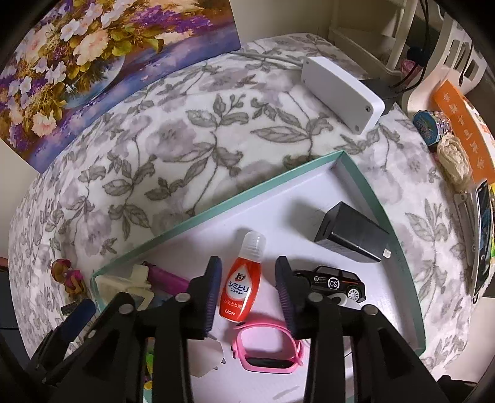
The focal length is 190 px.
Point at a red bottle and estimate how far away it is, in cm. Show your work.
Position in the image: (239, 291)
Endpoints: (229, 271), (259, 282)
Span in pixels = √((259 - 229)² + (282 - 271)²) = 32 px
Real span ≈ 2.5 cm
Depth = focal length × real span / span in pixels = 190 × 2.5 / 32 = 14.8 cm
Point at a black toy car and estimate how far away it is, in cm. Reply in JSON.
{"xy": [327, 280], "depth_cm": 12.5}
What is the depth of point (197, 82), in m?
0.24
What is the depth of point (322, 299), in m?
0.07
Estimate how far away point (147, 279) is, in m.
0.16
